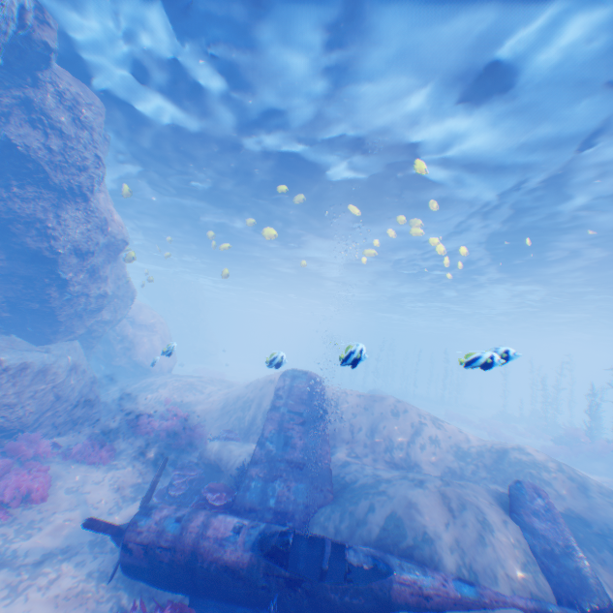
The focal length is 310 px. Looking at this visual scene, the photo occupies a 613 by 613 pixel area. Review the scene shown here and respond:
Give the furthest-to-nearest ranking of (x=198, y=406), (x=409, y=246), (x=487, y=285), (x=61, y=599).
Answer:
(x=487, y=285) > (x=409, y=246) > (x=198, y=406) > (x=61, y=599)

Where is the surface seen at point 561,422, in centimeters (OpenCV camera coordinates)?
(3400, 1553, 4151)

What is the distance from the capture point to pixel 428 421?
39.6 ft

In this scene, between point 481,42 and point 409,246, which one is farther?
point 409,246

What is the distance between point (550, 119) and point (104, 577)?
16.8 meters

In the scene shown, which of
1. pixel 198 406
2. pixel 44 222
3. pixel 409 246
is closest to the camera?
pixel 44 222

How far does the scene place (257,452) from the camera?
9383mm

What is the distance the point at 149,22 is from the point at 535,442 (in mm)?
33825

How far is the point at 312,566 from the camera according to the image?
6350mm

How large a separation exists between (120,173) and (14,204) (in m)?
8.02

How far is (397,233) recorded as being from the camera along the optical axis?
1955cm

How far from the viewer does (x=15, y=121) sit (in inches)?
365

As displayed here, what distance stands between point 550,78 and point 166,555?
47.8 ft

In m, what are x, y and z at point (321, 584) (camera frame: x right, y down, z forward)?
(0.29, 5.18, 5.76)

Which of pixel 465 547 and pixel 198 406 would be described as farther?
pixel 198 406

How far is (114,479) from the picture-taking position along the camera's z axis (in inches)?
411

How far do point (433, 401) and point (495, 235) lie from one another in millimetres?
30426

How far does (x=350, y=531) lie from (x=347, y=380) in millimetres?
51617

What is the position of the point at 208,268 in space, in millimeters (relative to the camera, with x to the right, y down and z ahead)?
(-12251, -4716, 38764)

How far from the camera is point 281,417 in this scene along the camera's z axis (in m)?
10.5

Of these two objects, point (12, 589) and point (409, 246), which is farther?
point (409, 246)

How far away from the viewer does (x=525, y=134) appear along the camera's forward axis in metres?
10.1

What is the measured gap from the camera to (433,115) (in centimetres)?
993
